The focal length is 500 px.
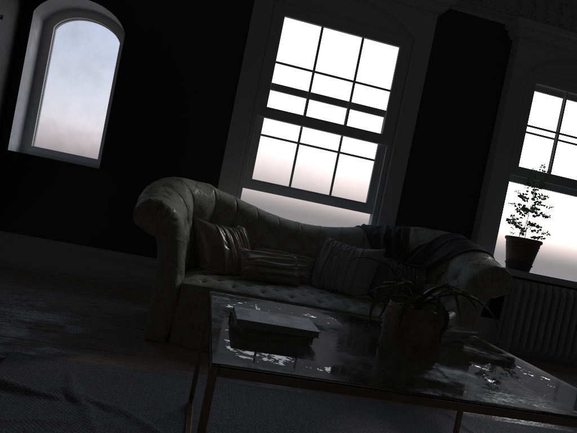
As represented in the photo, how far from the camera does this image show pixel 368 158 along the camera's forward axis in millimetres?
5164

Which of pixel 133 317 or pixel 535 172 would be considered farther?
pixel 535 172

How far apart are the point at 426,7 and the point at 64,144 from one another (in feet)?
12.8

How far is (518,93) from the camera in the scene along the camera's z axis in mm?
5271

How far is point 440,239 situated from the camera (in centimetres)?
429

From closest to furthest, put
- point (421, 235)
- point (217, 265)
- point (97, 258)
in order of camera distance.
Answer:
point (217, 265) < point (421, 235) < point (97, 258)

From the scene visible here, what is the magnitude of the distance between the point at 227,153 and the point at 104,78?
1.53 meters

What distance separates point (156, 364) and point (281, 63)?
321 centimetres

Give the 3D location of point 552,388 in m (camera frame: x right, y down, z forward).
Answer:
(0.99, 0.61, 1.87)

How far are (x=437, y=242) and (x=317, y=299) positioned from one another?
51.1 inches

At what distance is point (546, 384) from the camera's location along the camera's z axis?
1919mm

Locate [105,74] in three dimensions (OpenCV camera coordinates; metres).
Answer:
(-1.86, -1.54, 5.07)

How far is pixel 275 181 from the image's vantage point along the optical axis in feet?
16.5

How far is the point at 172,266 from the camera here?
3.31 m

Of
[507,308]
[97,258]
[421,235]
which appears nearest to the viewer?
[421,235]

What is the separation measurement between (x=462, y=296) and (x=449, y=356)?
175 cm

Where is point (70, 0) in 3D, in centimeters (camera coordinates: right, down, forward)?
(-207, -214, 474)

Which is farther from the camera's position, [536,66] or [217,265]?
[536,66]

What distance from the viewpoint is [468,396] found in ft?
5.08

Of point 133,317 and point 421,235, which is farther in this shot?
point 421,235

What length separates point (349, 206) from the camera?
5.14 m

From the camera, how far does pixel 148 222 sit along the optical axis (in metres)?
3.28

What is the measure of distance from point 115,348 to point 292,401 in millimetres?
1136
